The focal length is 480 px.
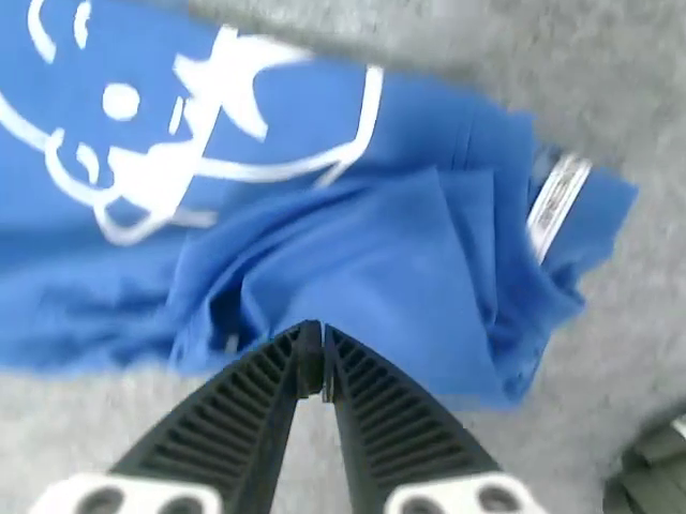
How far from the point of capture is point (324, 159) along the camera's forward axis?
0.559 feet

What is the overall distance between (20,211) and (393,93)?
14.6 cm

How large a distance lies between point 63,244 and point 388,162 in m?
0.126

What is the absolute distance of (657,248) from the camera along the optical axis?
182 mm

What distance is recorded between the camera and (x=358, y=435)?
92 millimetres

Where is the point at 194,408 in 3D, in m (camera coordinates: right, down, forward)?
(-0.031, 0.029, 0.094)

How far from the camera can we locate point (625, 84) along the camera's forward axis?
164 millimetres

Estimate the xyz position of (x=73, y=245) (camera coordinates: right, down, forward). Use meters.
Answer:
(-0.105, -0.004, 0.183)

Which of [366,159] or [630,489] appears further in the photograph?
[630,489]

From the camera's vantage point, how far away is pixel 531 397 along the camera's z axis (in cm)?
20.3

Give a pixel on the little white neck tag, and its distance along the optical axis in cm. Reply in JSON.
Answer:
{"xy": [557, 197], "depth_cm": 17.3}

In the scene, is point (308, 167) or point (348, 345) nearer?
point (348, 345)

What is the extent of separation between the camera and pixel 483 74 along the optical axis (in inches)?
6.47

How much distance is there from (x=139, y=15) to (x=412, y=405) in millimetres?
148

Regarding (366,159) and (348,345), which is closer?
(348,345)

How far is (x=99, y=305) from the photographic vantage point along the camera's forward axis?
0.620 ft

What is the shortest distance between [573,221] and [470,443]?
116 mm

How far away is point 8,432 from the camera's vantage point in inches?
8.52
